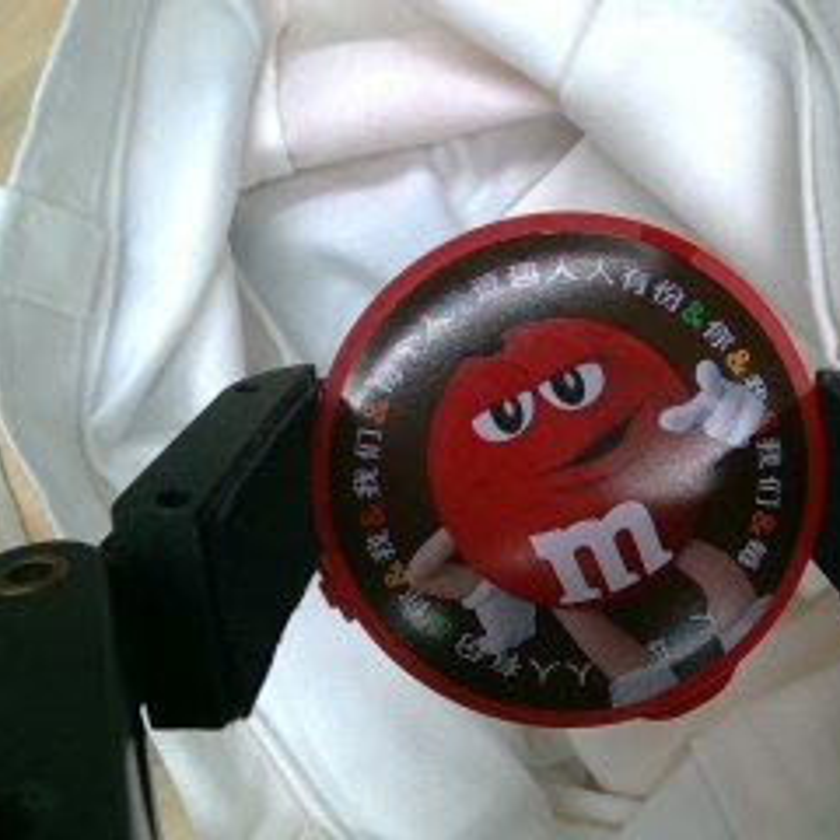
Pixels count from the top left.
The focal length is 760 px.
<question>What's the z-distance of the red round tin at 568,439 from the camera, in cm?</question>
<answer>about 8.7 cm</answer>
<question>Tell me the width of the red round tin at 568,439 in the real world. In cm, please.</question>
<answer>about 5.9 cm</answer>
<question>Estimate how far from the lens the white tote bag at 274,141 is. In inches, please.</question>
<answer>about 9.2 in</answer>
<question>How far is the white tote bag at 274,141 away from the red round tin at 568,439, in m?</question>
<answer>about 0.188 m</answer>
